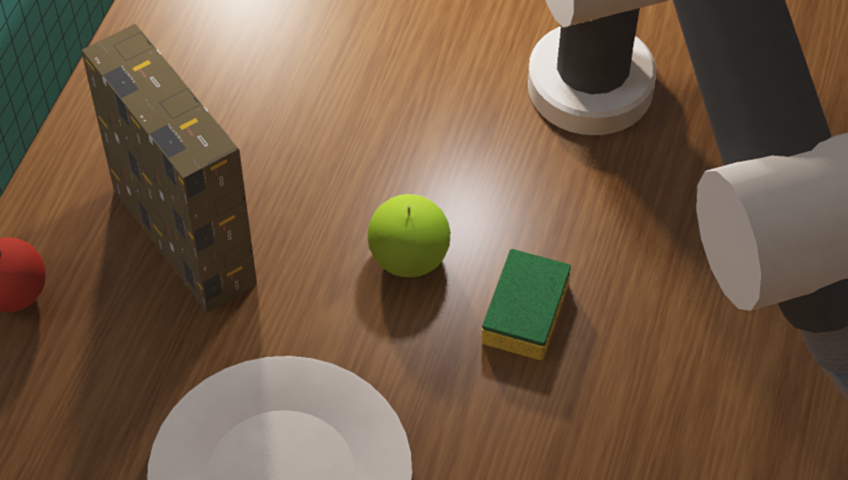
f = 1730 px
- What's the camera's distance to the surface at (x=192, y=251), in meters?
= 1.52
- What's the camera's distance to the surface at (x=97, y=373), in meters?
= 1.55
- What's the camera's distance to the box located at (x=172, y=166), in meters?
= 1.43
